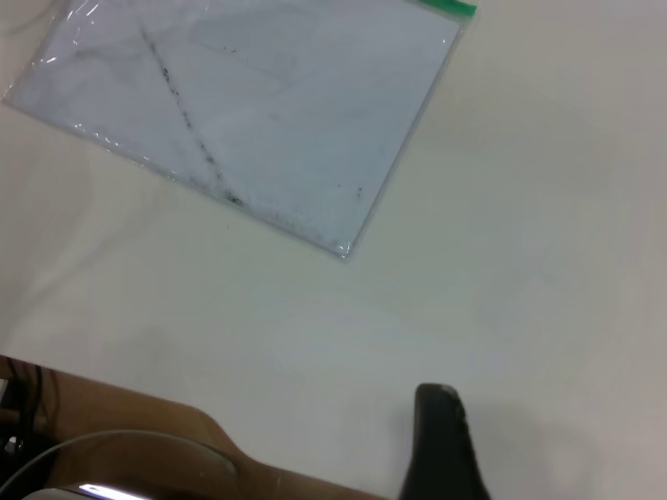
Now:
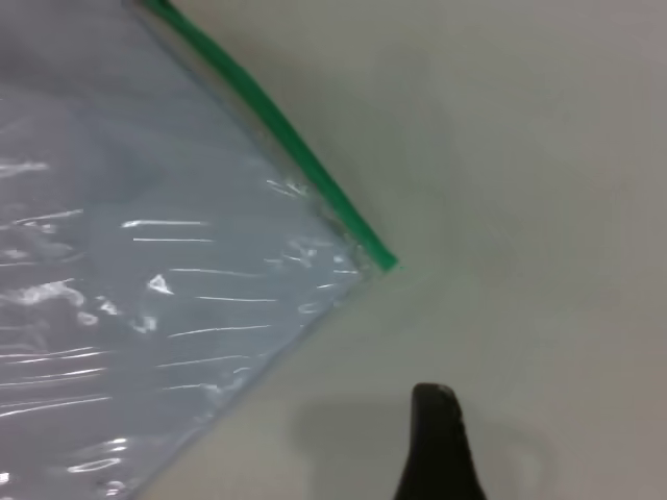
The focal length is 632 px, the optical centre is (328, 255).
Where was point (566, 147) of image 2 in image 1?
out of view
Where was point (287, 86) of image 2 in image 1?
out of view
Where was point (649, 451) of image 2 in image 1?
[629, 179]
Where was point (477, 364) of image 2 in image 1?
[501, 139]
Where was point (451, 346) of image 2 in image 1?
[482, 130]
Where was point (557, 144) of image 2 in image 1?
out of view
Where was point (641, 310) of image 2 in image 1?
[617, 87]
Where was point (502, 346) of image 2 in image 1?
[518, 125]
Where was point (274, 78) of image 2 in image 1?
out of view
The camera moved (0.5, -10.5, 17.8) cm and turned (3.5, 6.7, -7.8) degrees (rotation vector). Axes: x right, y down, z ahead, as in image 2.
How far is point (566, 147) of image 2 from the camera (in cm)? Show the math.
Same point in image 1: out of view, so can't triangulate
Estimated depth ≈ 38.8 cm
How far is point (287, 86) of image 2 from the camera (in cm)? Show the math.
Same point in image 1: out of view, so can't triangulate
Estimated depth ≈ 38.3 cm
